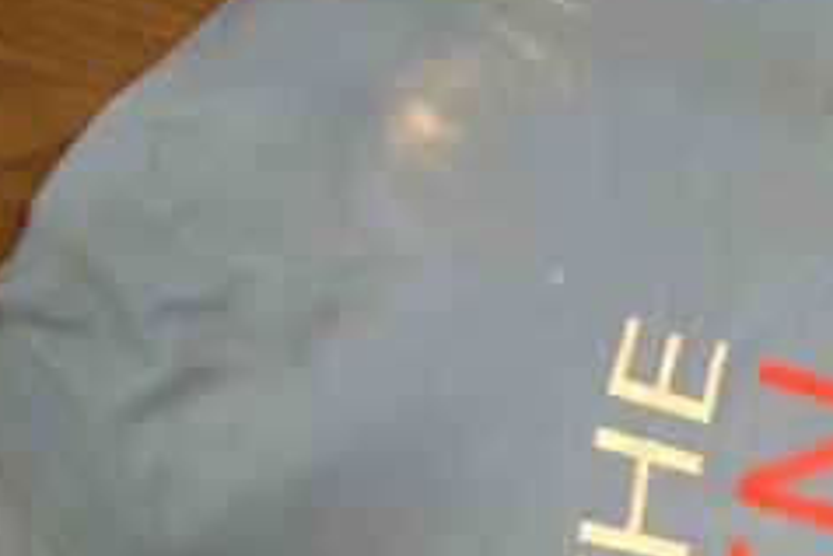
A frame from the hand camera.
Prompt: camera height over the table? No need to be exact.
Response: ~29 cm

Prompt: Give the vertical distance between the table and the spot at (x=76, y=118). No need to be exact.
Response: ~0 cm

